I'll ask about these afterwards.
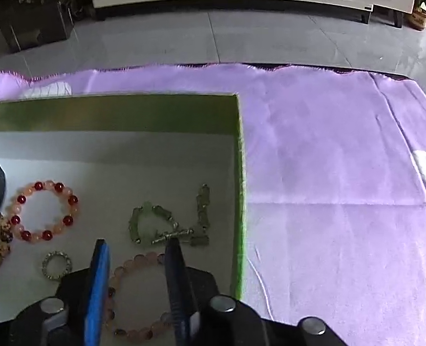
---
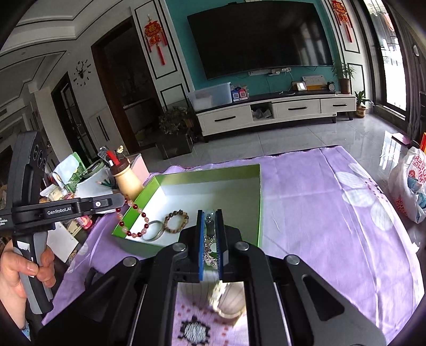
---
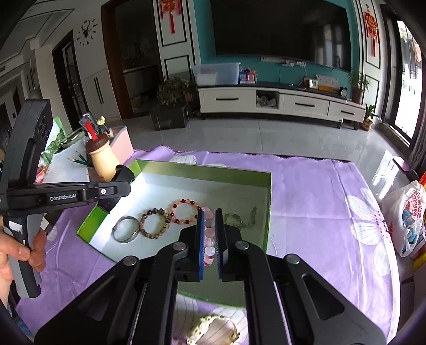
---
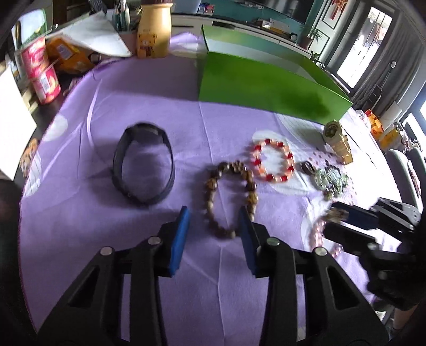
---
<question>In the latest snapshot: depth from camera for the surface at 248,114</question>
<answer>21.1 centimetres</answer>
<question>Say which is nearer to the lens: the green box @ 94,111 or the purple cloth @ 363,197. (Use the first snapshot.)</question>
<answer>the green box</answer>
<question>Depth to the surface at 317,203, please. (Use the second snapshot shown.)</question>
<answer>28.1 centimetres</answer>
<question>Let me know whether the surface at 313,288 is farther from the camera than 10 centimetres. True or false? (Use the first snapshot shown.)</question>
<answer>true</answer>
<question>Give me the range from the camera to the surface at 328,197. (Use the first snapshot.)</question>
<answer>22.9 centimetres</answer>
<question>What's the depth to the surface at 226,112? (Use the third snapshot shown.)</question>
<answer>166.1 centimetres</answer>
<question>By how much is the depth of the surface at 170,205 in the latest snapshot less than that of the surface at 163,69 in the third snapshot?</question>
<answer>157.1 centimetres</answer>
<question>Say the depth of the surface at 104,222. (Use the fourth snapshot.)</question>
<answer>10.6 centimetres</answer>
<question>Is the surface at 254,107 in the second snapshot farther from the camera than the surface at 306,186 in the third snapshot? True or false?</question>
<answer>true</answer>
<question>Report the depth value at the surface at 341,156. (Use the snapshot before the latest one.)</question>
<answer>108.8 centimetres</answer>
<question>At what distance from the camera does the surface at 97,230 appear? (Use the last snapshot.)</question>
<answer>10.2 centimetres</answer>
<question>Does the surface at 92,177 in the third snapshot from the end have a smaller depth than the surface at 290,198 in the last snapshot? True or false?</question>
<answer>false</answer>
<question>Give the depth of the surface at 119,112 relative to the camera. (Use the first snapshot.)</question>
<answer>19.8 centimetres</answer>
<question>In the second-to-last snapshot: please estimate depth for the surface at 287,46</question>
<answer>124.2 centimetres</answer>
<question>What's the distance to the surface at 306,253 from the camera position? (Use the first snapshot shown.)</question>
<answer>19.9 centimetres</answer>
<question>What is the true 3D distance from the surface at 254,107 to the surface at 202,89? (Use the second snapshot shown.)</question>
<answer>59.7 centimetres</answer>
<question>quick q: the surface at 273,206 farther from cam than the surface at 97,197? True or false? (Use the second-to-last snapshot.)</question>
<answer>true</answer>
